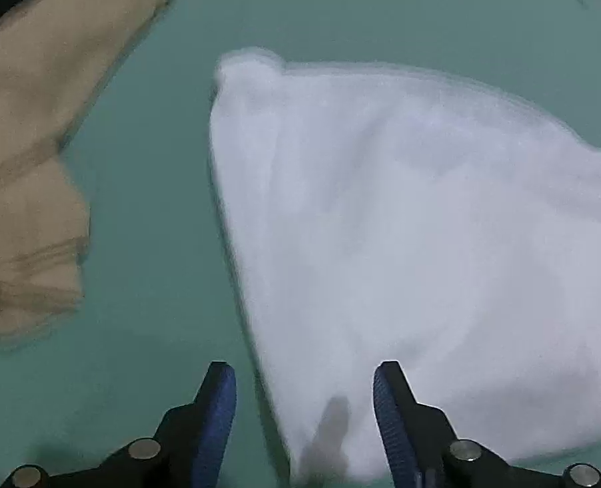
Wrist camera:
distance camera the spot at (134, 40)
26.1 cm.

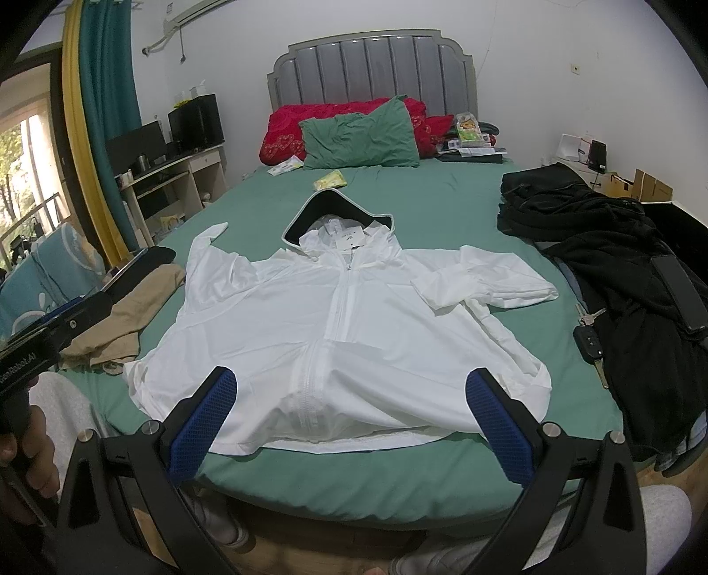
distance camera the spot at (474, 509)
17.0 cm.

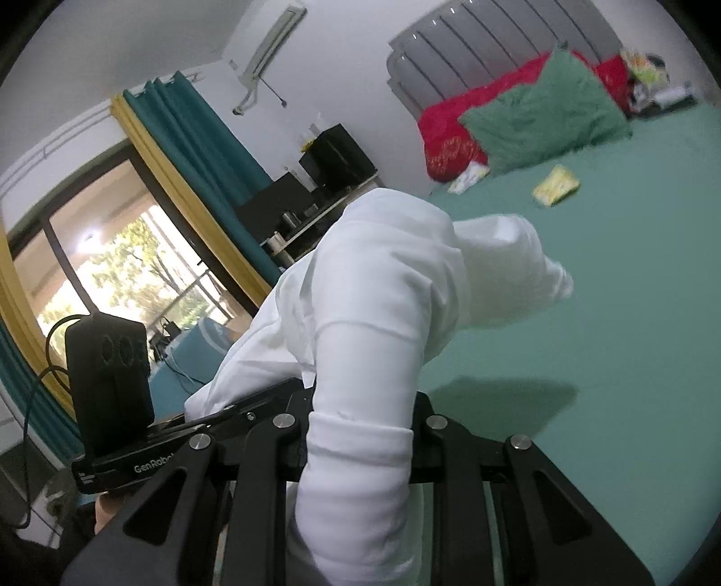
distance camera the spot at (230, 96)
176.8 cm.

